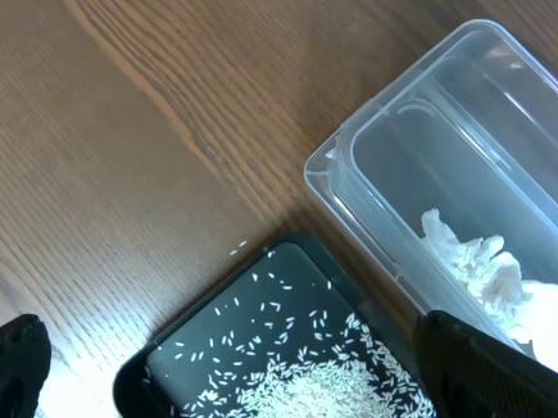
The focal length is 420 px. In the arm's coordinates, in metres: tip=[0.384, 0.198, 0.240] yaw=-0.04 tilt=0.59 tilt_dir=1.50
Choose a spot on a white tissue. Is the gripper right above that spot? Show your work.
White tissue: at (540, 316)
Where the gripper would land: (220, 268)
Offset right in the image ≈ 0.231 m
Offset up in the image ≈ -0.030 m
Image right, in the arm's axes = (cos(yaw), sin(yaw)) = (cos(-0.04), sin(-0.04)) = (0.999, -0.040)
Image up, in the arm's axes = (-sin(yaw), cos(yaw)) = (0.040, 0.999)
Move = offset right · image right + offset up · image up = 0.231 · (0.999, -0.040) + (-0.030) · (0.040, 0.999) = (0.230, -0.039) m
Target = tip + move = (0.384, 0.198) + (0.230, -0.039) = (0.614, 0.159) m
Distance to move = √(0.230² + (-0.039)²) = 0.233 m
Lined up (within 0.02 m)? 0.233 ≥ 0.02, so no
